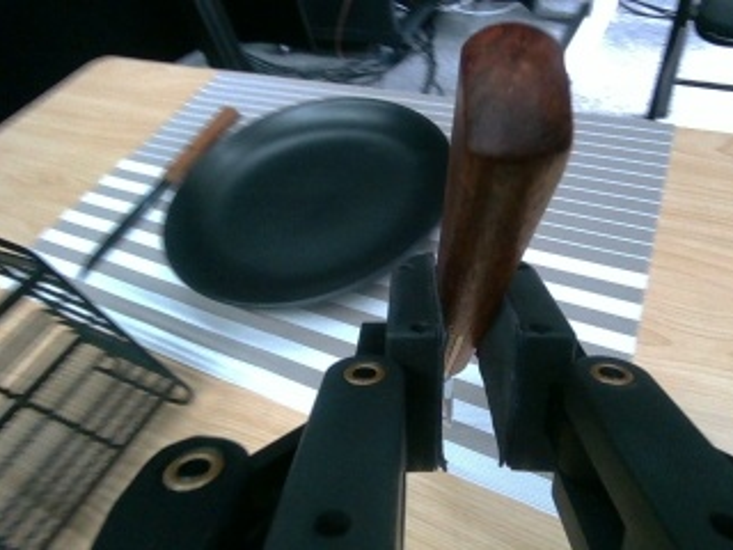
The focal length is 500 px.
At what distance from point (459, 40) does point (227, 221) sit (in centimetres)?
154.4

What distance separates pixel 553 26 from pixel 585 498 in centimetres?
184.3

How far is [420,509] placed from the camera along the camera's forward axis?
233 millimetres

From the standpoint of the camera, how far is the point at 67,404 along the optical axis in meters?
0.315

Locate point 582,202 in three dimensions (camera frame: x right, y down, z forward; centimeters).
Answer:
(14.7, -4.9, 32.7)

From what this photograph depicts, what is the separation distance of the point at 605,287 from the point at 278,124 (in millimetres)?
286

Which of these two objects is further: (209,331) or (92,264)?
(92,264)

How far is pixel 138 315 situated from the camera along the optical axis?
0.354 meters

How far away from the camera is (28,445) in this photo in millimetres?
305

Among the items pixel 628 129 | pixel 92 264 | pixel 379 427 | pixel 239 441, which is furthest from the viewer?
pixel 92 264

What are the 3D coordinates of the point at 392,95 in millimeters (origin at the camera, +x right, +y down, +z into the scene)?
(25, -165, 457)

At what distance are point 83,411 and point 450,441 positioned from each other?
218 millimetres

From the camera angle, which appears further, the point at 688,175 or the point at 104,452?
the point at 688,175

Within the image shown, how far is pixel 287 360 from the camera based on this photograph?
0.303 metres

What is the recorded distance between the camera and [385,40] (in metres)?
1.608

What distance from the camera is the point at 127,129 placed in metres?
0.520

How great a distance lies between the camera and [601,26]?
1.531m

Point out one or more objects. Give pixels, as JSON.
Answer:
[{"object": "brown wooden handle", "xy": [502, 161]}]
